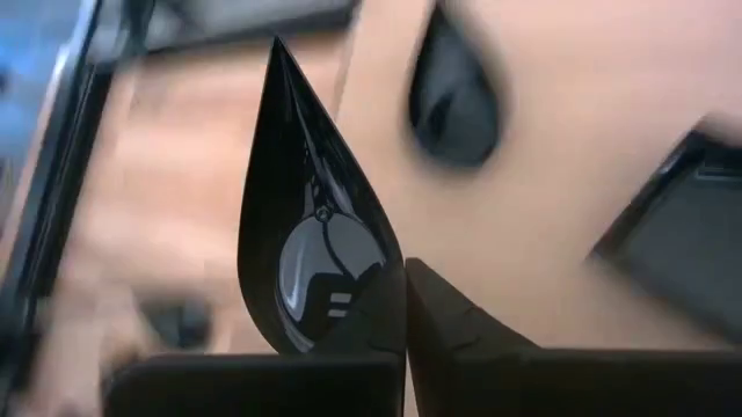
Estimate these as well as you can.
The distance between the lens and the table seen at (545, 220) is 170 mm.
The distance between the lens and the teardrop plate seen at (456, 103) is 186 mm.
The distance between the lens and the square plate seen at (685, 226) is 137 mm.
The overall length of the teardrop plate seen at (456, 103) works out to 70 mm.
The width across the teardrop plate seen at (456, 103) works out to 39 mm.
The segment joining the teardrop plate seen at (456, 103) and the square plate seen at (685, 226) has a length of 106 mm.
